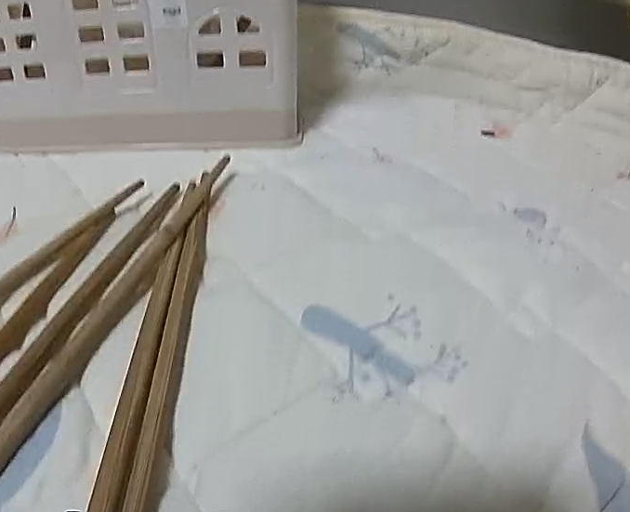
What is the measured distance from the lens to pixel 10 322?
18.8 centimetres

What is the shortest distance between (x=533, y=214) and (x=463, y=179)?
44 millimetres

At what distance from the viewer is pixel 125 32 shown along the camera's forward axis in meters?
0.280

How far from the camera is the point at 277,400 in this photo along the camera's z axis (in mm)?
175

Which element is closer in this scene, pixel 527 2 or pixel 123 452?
pixel 123 452

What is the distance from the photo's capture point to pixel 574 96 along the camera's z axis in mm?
389

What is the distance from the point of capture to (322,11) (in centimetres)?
38.1

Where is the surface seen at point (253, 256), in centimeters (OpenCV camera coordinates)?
(-2.5, 0.0, 23.7)

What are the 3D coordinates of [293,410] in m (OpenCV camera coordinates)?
(-0.006, 0.047, 0.172)

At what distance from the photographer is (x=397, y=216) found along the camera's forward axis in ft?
0.901

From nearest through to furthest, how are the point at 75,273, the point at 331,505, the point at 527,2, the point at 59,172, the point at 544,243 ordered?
the point at 331,505 < the point at 75,273 < the point at 544,243 < the point at 59,172 < the point at 527,2

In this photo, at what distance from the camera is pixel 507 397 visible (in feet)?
0.610

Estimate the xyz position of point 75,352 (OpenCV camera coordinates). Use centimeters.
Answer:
(-8.0, 3.1, 17.8)

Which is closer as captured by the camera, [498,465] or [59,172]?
[498,465]

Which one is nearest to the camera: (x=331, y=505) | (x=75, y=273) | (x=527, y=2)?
(x=331, y=505)

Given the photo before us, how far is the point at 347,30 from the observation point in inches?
15.14

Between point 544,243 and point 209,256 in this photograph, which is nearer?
point 209,256

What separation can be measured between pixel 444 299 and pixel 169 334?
0.109m

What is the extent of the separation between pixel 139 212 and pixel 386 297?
0.122m

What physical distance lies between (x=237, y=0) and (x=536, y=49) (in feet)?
0.754

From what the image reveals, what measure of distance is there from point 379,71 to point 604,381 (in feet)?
0.874

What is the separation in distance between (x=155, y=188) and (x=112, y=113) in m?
0.063

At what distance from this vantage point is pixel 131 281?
21.1 cm
